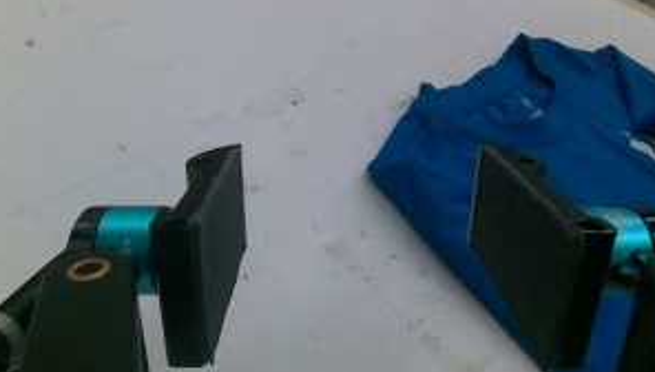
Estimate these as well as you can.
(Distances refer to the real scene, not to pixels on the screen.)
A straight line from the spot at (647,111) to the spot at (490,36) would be 12.3 cm long.
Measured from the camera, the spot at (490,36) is 38.0 cm away.
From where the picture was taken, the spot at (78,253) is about 7.3 cm away.
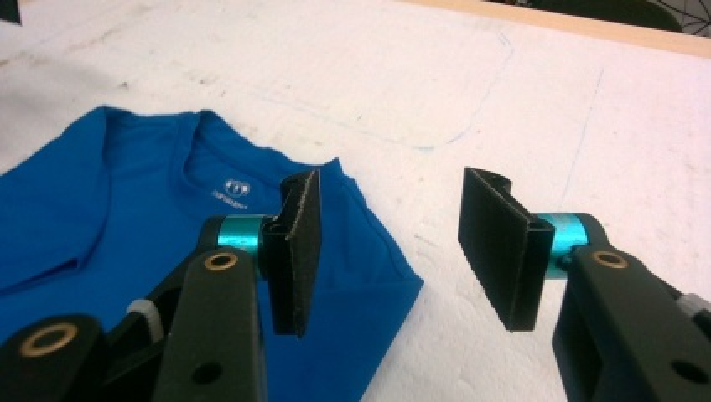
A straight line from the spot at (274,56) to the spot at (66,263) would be 23.8 cm long.
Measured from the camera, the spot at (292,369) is 16.2 cm away.
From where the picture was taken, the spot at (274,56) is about 34.4 cm away.
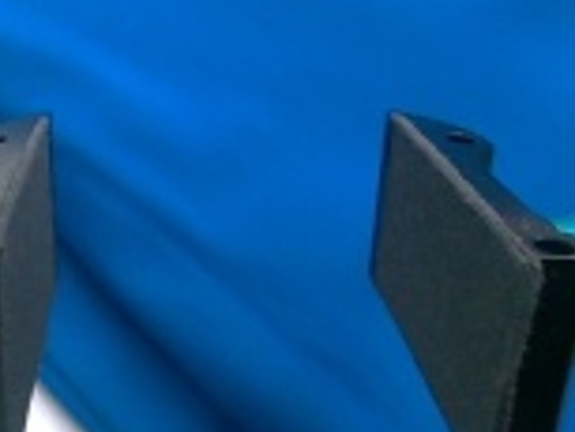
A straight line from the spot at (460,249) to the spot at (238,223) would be 7.4 cm long.
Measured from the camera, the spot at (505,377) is 8.3 cm away.
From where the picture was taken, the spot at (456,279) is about 9.3 cm away.
